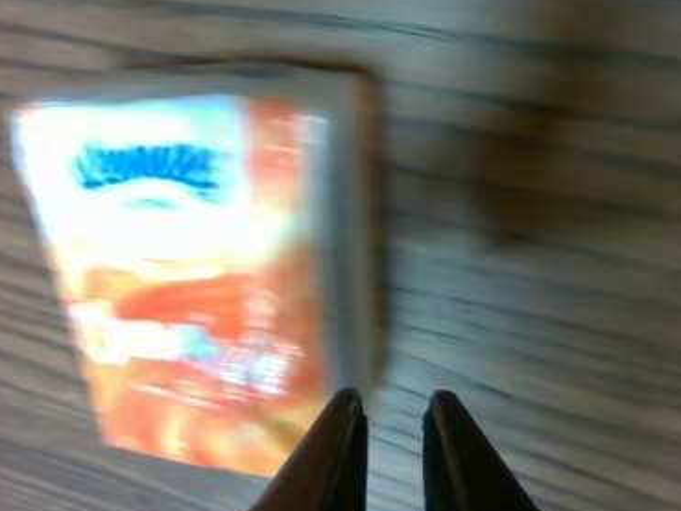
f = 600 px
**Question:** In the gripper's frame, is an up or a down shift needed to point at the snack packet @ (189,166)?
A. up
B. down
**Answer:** A

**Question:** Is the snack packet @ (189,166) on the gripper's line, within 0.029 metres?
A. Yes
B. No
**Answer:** B

